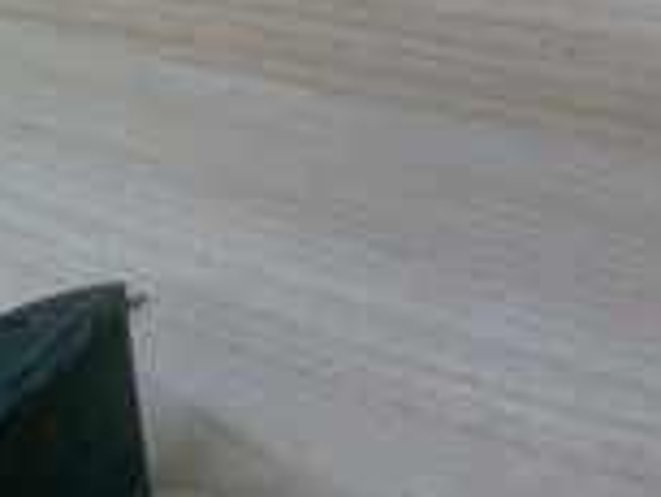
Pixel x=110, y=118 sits 15.2 cm from the camera.
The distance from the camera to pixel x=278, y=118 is 14.6 cm.
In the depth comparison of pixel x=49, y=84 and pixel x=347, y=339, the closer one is pixel x=347, y=339.
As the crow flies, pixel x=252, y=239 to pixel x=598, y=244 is 4.9 cm.
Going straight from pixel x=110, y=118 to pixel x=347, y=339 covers 5.3 cm.
